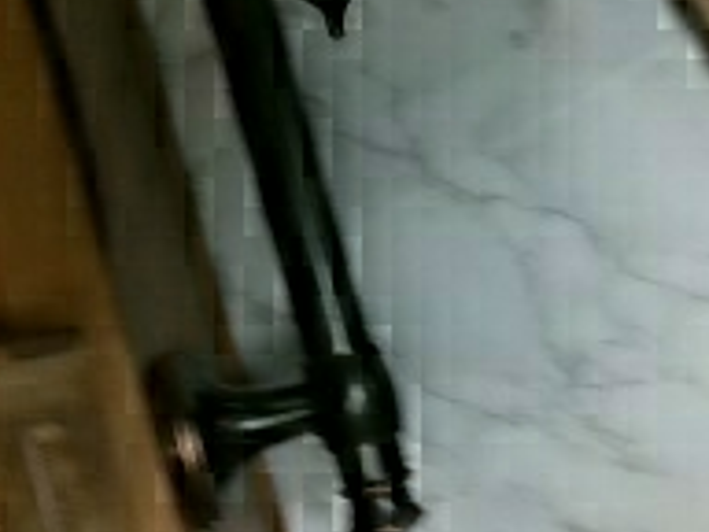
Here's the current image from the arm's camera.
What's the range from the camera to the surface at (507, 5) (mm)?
410 millimeters.

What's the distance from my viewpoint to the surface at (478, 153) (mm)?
414 millimeters.

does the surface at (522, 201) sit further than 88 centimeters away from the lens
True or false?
False.

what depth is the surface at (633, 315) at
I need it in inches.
16.1 inches.

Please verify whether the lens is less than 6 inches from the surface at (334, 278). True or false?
False.

